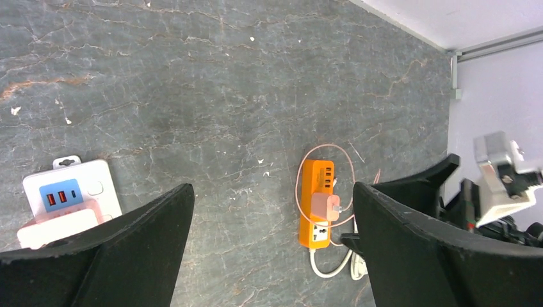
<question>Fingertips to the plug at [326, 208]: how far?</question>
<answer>332 mm</answer>
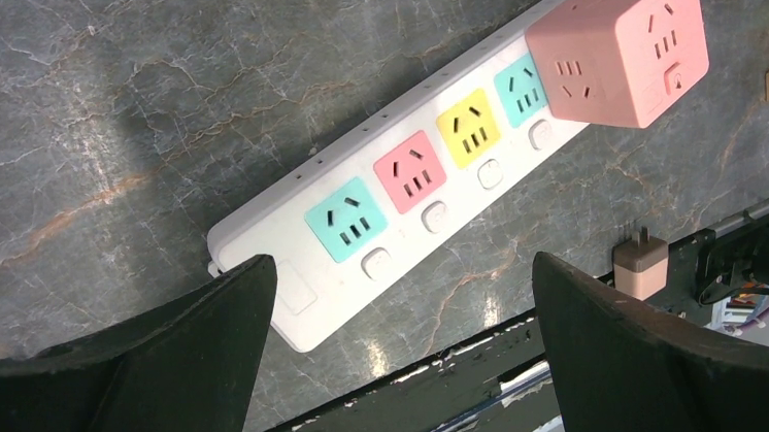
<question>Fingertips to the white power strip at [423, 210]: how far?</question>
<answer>97 mm</answer>
